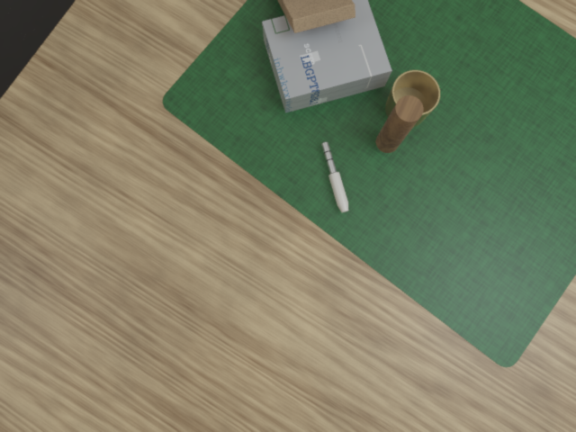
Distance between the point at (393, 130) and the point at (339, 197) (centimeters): 7.4 cm
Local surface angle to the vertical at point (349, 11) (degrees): 32 deg
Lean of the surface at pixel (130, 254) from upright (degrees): 90 deg
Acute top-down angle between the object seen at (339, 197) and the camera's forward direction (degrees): 17 deg
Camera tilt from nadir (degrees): 10 deg
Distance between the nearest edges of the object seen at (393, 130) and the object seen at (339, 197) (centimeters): 4.1 cm
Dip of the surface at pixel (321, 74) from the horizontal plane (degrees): 0 deg
